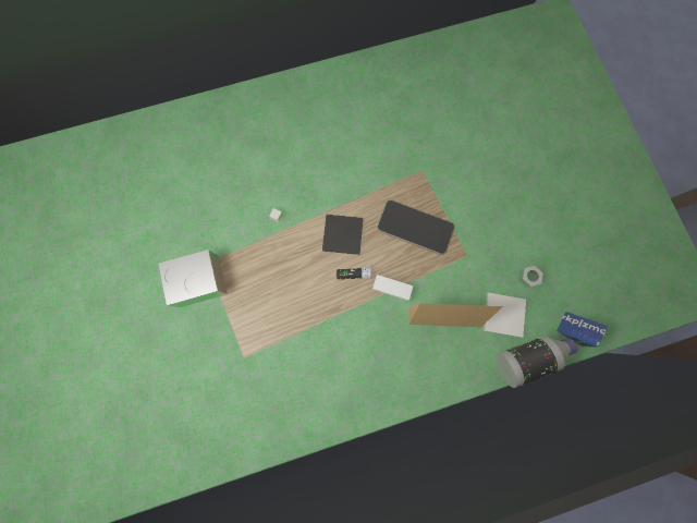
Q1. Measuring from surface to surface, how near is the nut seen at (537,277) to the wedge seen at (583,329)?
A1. 78 mm

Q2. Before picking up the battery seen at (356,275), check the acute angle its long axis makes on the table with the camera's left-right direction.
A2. 3 degrees

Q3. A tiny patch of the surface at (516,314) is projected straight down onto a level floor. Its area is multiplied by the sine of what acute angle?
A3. 90 degrees

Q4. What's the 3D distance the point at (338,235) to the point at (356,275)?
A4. 95 mm

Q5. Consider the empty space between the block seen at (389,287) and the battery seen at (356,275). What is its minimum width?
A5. 10 mm

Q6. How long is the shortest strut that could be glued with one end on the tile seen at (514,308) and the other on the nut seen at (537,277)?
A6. 26 mm

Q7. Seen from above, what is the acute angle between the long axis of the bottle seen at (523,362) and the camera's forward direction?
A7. 67 degrees

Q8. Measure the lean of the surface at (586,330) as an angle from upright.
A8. 52 degrees

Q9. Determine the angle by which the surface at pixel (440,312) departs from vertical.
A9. 17 degrees

